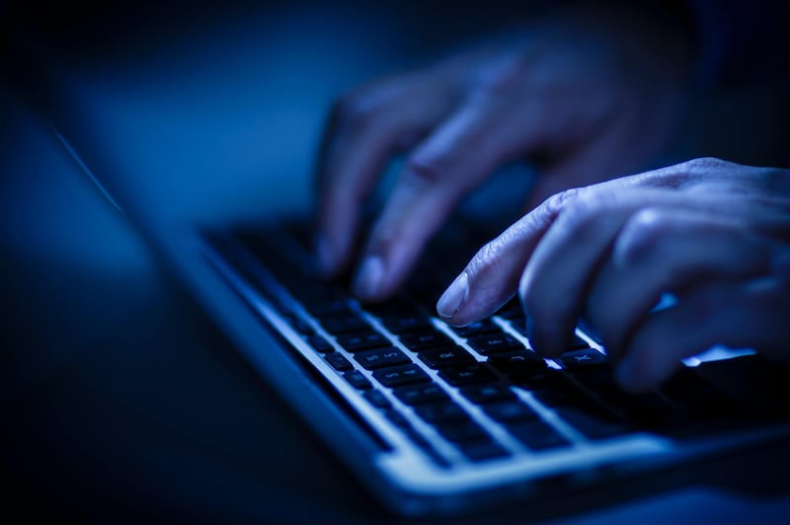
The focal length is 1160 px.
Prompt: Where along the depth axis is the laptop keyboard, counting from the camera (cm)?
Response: 42.4

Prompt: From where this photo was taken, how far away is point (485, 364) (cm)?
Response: 42.5

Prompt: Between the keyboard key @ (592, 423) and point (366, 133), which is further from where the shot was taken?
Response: point (366, 133)

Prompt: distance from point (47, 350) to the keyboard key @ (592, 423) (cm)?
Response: 21.2

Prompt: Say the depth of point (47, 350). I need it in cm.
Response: 44.9

